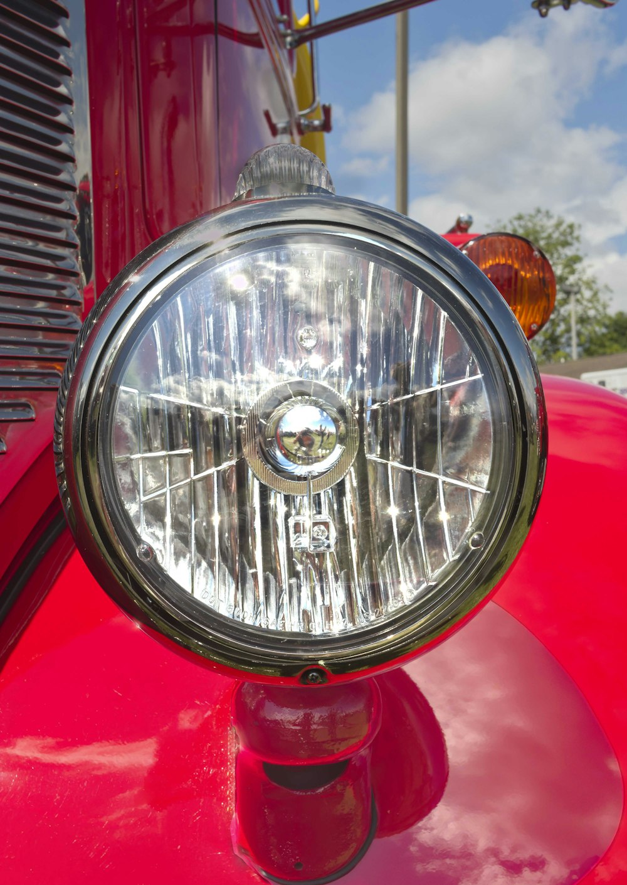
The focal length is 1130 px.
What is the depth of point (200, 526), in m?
0.536
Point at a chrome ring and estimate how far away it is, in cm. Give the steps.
Location: (274, 446)
Edge pixels: (241, 444), (358, 433)
Apparent size = sqrt((358 - 241)**2 + (444 - 433)**2) = 118 px
Actual size ~ 5.6 cm
Depth = focal length * actual size / apparent size = 1130 * 5.6 / 118 = 53.6 cm
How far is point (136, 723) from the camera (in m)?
0.626
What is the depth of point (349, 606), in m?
0.531
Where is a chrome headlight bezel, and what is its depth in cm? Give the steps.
Location: (109, 355)
Edge pixels: (81, 550), (508, 309)
Apparent size = sqrt((508 - 81)**2 + (550 - 309)**2) = 490 px
Actual size ~ 22.3 cm
Depth = focal length * actual size / apparent size = 1130 * 22.3 / 490 = 51.4 cm
